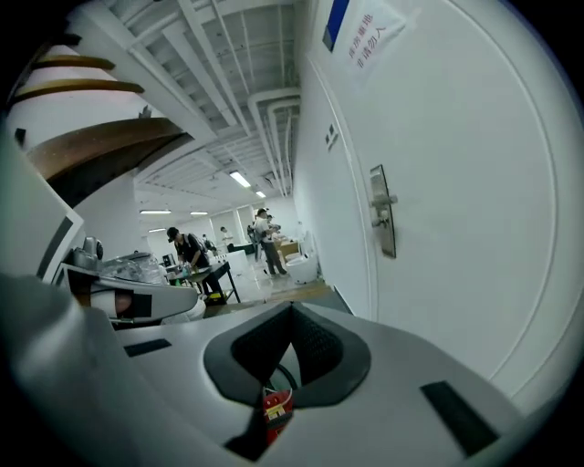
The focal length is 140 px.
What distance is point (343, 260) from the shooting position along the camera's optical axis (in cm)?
111.0

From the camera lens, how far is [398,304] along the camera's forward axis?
0.436m

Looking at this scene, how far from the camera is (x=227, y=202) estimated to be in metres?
4.237

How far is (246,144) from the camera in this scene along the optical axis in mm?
2089

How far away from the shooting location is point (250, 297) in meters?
2.380

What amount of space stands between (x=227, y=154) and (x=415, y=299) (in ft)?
10.163

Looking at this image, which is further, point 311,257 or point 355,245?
point 311,257

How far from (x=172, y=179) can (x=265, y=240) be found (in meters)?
2.466

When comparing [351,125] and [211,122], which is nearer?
[351,125]

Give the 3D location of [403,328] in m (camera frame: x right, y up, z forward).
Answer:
(0.435, -0.376, 0.396)

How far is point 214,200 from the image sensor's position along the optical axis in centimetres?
408.7

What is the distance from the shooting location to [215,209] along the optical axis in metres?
4.151

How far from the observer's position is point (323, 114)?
0.706 m

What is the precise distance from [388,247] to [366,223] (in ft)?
0.599

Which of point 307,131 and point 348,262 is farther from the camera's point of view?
point 307,131

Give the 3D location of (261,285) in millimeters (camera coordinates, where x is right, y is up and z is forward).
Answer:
(-741, -1149, 2976)

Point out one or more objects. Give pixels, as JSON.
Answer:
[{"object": "red vacuum", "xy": [274, 411]}]

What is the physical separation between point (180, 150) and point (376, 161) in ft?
7.540
